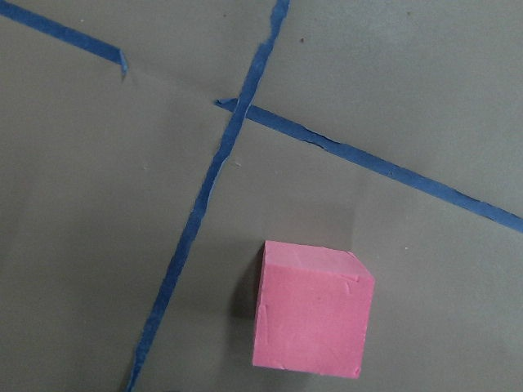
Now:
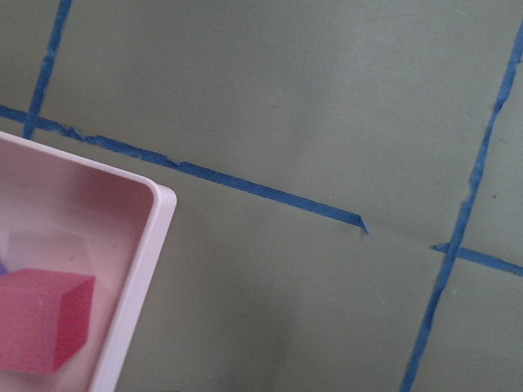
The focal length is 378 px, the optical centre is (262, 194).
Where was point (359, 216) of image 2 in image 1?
[118, 50]
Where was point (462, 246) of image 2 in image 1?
[253, 104]
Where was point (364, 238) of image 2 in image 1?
[125, 81]
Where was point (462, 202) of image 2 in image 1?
[259, 45]
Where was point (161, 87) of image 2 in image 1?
out of view
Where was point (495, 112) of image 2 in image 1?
out of view
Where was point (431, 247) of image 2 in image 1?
[214, 101]
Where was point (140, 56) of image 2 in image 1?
out of view
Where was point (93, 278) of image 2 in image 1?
out of view
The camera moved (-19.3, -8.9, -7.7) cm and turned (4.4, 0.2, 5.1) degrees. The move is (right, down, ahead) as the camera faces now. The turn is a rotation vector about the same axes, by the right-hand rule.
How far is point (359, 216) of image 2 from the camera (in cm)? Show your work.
In image 1: (118, 50)
Lens distortion: small
With the camera's turn undone = (118, 50) rotated by (-4.4, -0.2, -5.1) degrees = (109, 95)
Shift in x = 109 - 359 = -250 px
Pixels from centre = 109 - 262 = -153 px
Depth = (focal length * move right - pixels from centre * move ahead) / shift = (378 * (-19.3) - (-153) * (-7.7)) / (-250) = (-7295.4 - 1178.1) / (-250) = -8473.5 / (-250) = 33.9 cm
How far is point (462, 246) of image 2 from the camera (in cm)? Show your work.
In image 1: (253, 104)
Lens distortion: small
With the camera's turn undone = (253, 104) rotated by (-4.4, -0.2, -5.1) degrees = (245, 135)
Shift in x = 245 - 462 = -217 px
Pixels from centre = 245 - 262 = -17 px
Depth = (focal length * move right - pixels from centre * move ahead) / shift = (378 * (-19.3) - (-17) * (-7.7)) / (-217) = (-7295.4 - 130.9) / (-217) = -7426.3 / (-217) = 34.2 cm
